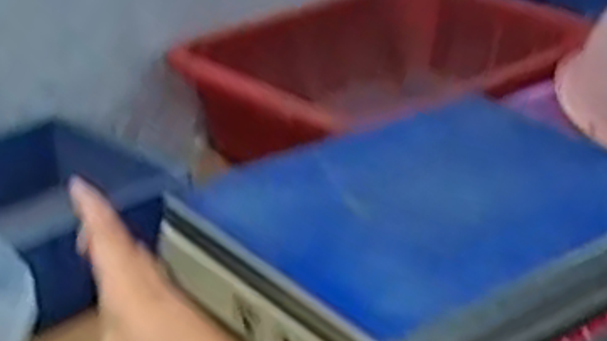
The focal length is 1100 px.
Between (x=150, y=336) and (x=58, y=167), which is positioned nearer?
(x=150, y=336)

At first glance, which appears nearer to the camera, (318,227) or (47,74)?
(318,227)

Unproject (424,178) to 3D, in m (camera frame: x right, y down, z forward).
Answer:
(0.079, 0.005, 0.717)

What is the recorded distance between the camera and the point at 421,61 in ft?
3.82

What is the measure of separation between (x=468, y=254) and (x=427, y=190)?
0.07 metres

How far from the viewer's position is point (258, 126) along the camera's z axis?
35.49 inches

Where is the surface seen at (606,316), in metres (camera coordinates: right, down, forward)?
(0.179, 0.086, 0.645)

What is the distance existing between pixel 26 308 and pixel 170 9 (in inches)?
38.66

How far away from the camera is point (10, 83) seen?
34.11 inches

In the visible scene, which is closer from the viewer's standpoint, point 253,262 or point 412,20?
point 253,262

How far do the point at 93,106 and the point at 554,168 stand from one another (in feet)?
1.24

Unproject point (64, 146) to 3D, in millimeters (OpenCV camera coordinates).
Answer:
(-192, -19, 898)

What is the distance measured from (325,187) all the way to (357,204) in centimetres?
3.0

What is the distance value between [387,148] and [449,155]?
4.3cm

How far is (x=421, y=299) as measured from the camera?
60.1 centimetres

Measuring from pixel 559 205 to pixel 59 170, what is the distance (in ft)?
1.37

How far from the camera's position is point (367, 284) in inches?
24.30

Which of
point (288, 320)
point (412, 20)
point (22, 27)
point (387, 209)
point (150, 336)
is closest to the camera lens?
point (150, 336)

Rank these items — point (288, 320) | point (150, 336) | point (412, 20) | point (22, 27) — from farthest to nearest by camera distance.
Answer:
1. point (412, 20)
2. point (22, 27)
3. point (288, 320)
4. point (150, 336)

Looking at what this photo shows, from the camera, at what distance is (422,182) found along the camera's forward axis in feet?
2.34

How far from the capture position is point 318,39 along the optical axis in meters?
1.05

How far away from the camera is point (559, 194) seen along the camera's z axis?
2.364 ft

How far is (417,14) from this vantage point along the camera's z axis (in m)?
1.13
